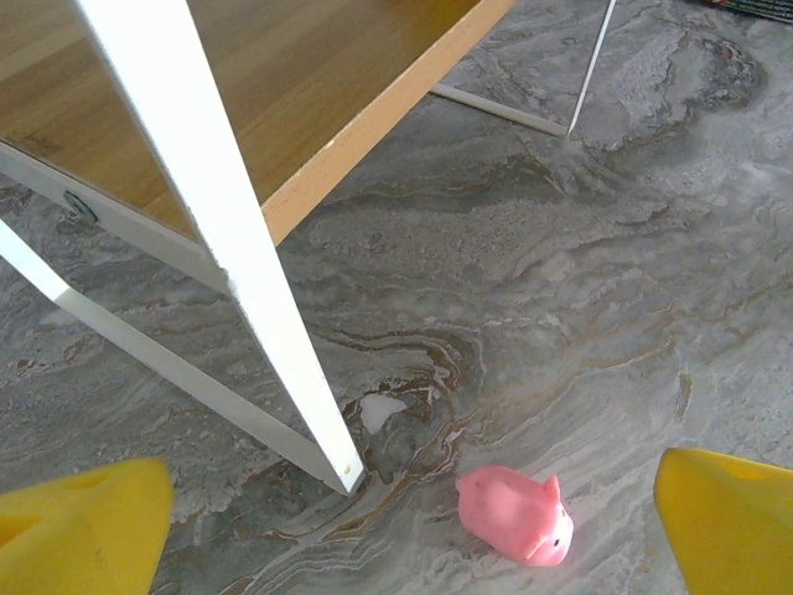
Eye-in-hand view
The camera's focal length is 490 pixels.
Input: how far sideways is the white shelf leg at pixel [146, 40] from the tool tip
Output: Left 2.9 cm
